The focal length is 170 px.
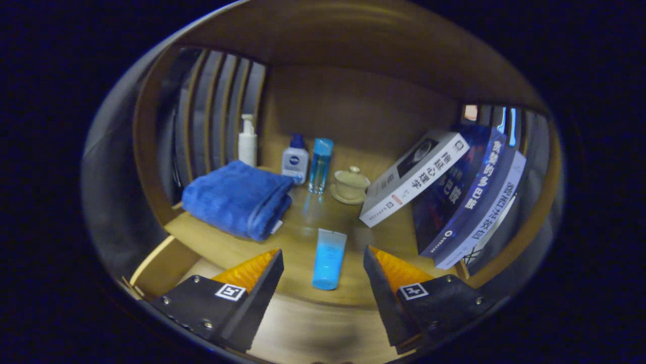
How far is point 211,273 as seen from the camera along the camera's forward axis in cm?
14.9

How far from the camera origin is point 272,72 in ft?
1.035

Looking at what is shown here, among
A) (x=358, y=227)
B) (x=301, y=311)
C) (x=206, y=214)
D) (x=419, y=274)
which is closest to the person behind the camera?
(x=419, y=274)

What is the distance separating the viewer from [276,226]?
25.1 cm

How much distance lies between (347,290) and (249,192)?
0.211 m

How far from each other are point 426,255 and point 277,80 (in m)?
0.563

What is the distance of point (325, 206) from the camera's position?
0.343 metres

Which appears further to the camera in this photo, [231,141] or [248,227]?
[231,141]

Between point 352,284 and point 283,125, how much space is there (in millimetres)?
422

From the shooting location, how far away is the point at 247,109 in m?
0.325

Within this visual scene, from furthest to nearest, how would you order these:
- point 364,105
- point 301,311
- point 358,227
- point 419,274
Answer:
point 364,105 > point 358,227 > point 301,311 > point 419,274

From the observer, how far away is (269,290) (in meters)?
0.090

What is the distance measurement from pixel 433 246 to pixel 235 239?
31.8 centimetres

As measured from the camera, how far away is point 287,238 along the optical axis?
239 mm

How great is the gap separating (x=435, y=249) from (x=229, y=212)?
1.087 ft

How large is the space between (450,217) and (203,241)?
0.374 meters

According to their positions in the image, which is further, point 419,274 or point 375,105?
point 375,105

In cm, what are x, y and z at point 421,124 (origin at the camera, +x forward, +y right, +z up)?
(33.1, 23.5, 18.4)

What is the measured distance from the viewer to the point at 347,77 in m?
0.306

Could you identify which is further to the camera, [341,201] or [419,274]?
[341,201]

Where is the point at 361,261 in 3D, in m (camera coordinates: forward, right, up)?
(0.221, 0.051, -0.124)

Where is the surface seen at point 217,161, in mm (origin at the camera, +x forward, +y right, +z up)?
(293, -232, 68)

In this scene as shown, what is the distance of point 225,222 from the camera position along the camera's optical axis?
19.3 cm
